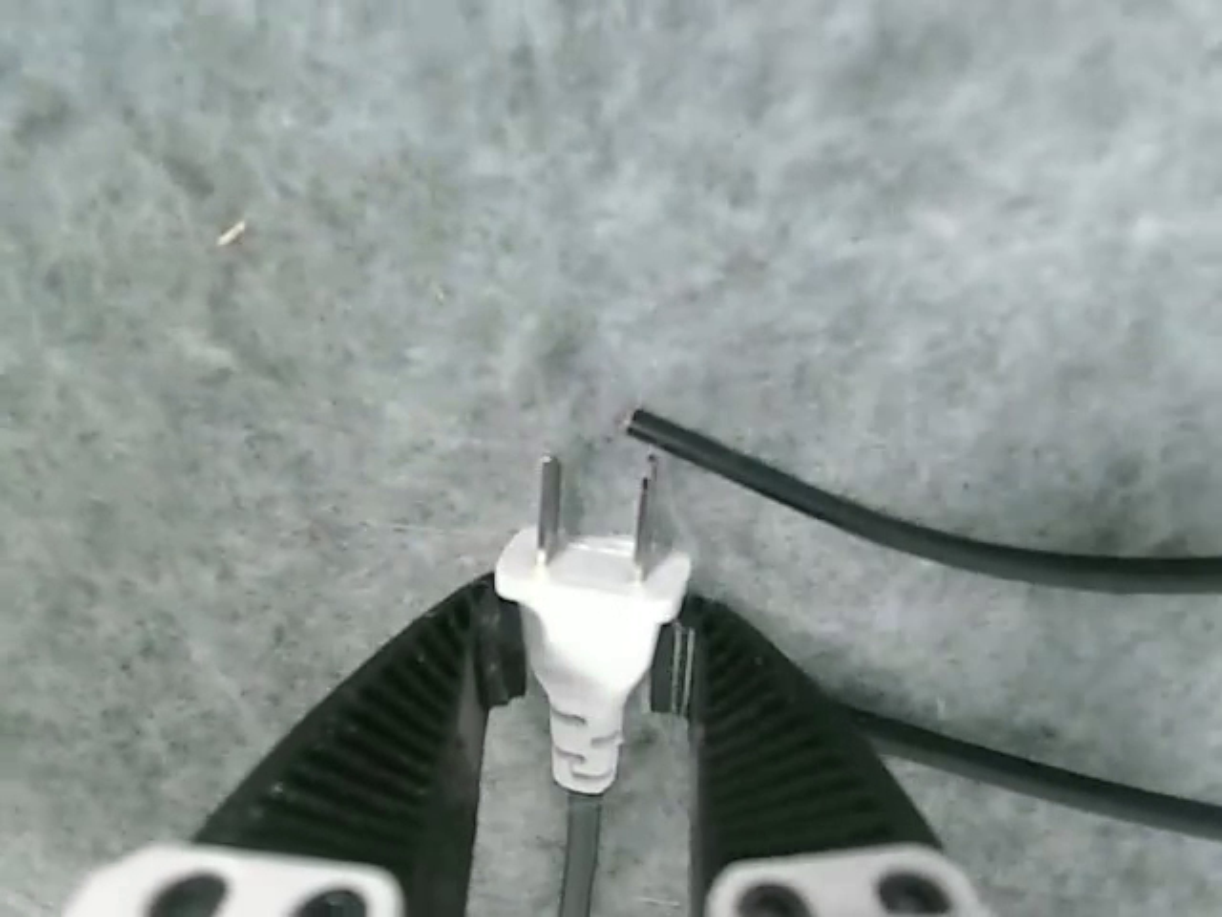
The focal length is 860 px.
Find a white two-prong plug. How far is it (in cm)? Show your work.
Pixel: (596, 597)
Edge pixels: (495, 579), (655, 640)
Apparent size = √((655 - 495)² + (640 - 579)²) = 171 px
Real size ≈ 2.3 cm
Distance = focal length · real size / apparent size = 860 · 2.3 / 171 = 11.6 cm
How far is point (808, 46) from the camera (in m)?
0.092
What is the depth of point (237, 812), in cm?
8.0
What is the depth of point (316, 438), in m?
0.119
